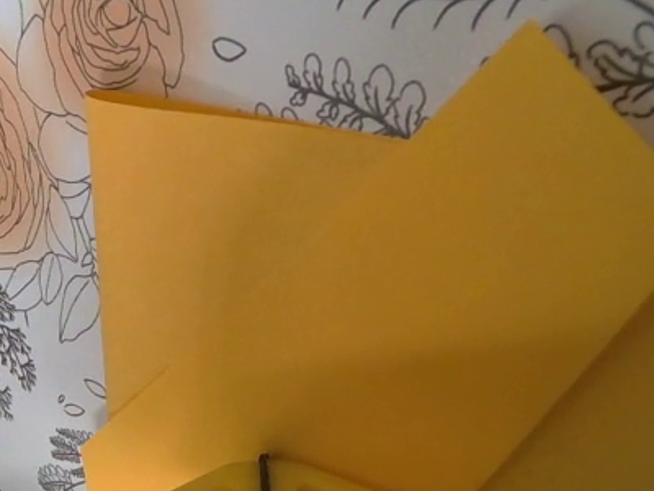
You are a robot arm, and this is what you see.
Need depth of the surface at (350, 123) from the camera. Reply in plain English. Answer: The depth is 2.8 inches.
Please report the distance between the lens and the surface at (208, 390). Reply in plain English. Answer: About 3.6 inches.
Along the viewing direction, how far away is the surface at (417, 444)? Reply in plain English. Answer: Maybe 3.0 inches.
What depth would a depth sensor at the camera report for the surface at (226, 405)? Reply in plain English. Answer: Around 3.6 inches.
